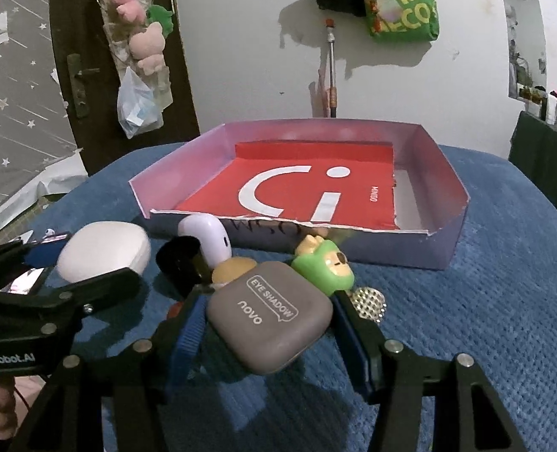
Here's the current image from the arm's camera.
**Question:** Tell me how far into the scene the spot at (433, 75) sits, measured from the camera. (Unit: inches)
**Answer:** Approx. 36.0 inches

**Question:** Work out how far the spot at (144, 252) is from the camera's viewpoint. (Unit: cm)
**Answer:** Approx. 14.2 centimetres

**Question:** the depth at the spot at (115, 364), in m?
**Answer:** Approx. 0.059 metres

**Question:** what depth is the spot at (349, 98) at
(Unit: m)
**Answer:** Approx. 1.122 metres

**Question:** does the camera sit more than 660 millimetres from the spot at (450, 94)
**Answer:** Yes

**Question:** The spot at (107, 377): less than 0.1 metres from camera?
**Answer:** Yes

